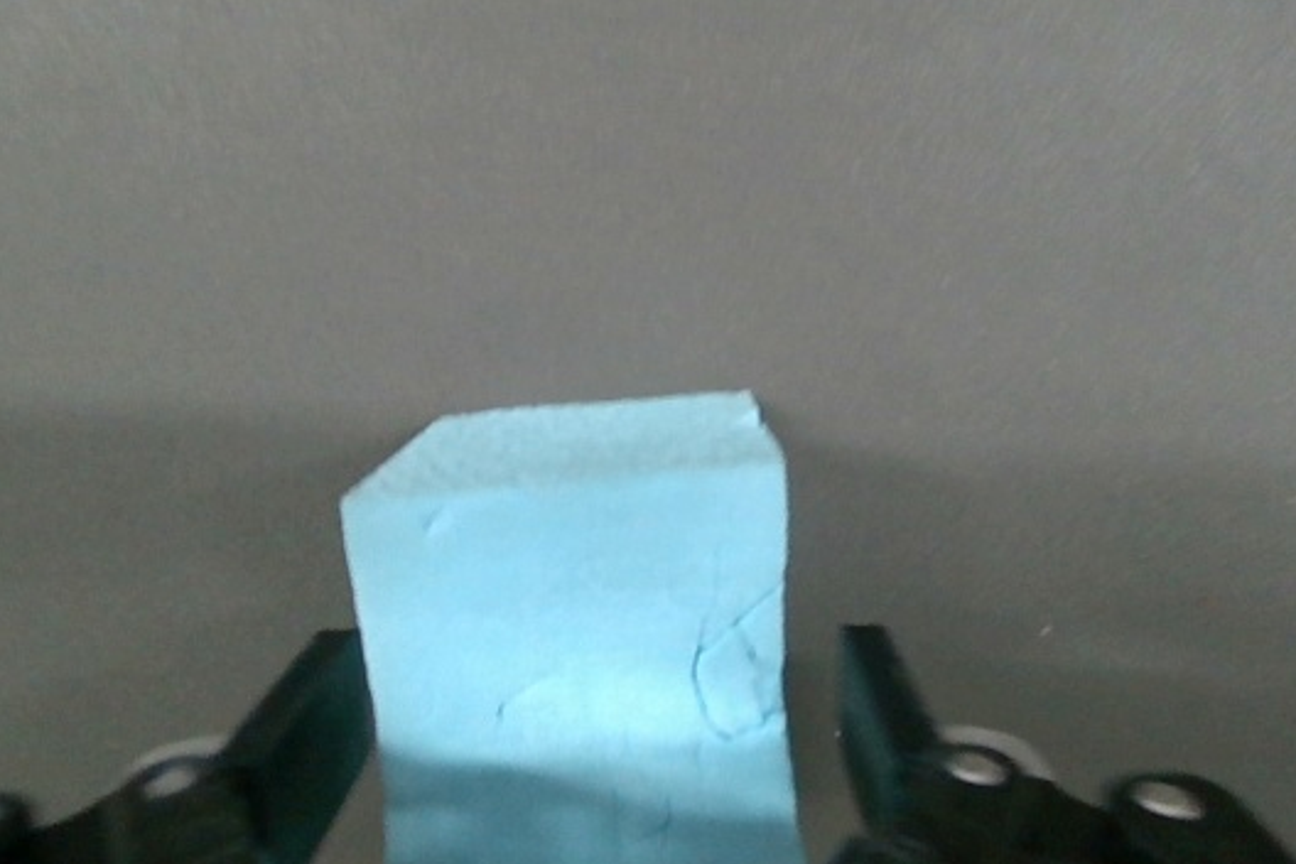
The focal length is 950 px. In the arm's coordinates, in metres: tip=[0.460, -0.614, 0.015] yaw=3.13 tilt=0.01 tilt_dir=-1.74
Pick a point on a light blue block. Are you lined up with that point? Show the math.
Light blue block: pixel (568, 565)
Going straight down, the gripper lands at: (605, 701)
Offset right in the image ≈ -0.002 m
Offset up in the image ≈ 0.034 m
Image right, in the arm's axes = (cos(yaw), sin(yaw)) = (cos(3.13), sin(3.13)) = (-1.000, 0.012)
Image up, in the arm's axes = (-sin(yaw), cos(yaw)) = (-0.012, -1.000)
Move = offset right × image right + offset up × image up = -0.002 × (-1.000, 0.012) + 0.034 × (-0.012, -1.000) = (0.002, -0.034) m
Target = tip + move = (0.460, -0.614) + (0.002, -0.034) = (0.462, -0.648) m
Length of the move = √(0.002² + (-0.034)²) = 0.034 m
Lined up (within 0.02 m)? 0.034 ≥ 0.02, so no
